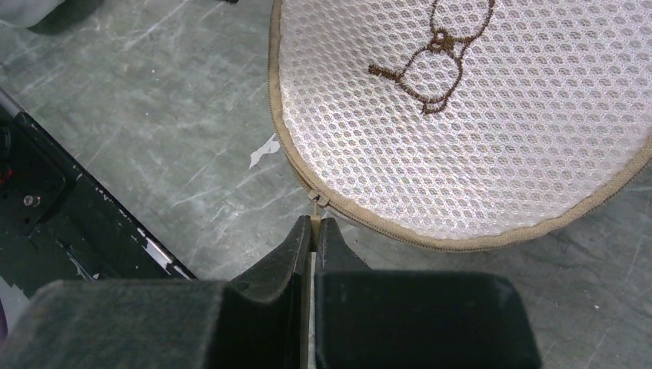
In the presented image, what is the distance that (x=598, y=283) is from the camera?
0.743 feet

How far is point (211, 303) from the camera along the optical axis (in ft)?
0.106

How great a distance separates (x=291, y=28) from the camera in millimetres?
150

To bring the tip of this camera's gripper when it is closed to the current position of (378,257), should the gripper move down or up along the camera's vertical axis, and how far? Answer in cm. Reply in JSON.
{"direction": "down", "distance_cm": 3.9}

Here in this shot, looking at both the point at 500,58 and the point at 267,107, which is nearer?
the point at 500,58

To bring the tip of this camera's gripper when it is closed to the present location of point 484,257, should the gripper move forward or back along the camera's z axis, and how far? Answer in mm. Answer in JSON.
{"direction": "forward", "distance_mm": 94}

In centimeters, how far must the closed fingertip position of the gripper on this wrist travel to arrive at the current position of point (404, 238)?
3.8

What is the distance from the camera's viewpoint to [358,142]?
0.145 m

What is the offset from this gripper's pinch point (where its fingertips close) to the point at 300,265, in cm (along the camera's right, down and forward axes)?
(-0.3, 0.3, -6.0)

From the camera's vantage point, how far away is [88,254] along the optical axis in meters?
0.307

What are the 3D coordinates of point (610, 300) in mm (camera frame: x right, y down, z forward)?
(188, 80, 223)

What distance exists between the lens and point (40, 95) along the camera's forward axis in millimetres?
355

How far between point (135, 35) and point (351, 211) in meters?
0.336

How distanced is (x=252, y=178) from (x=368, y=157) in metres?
0.169

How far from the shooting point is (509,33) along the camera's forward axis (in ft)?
0.409

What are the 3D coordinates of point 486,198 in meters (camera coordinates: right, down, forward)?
(0.060, 0.006, 0.130)

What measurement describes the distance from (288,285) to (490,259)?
213 mm

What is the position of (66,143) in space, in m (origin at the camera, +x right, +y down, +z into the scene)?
(-0.272, -0.041, 0.337)

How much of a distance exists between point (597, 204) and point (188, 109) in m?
0.313

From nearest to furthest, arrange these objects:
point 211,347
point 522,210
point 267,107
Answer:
point 211,347
point 522,210
point 267,107

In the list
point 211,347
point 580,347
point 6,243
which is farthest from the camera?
point 6,243

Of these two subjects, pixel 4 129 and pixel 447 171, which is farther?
pixel 4 129

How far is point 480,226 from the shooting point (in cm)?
13.1

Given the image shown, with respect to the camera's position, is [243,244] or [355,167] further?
[243,244]

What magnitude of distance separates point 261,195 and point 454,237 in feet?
0.617

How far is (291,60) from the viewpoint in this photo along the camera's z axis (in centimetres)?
15.2
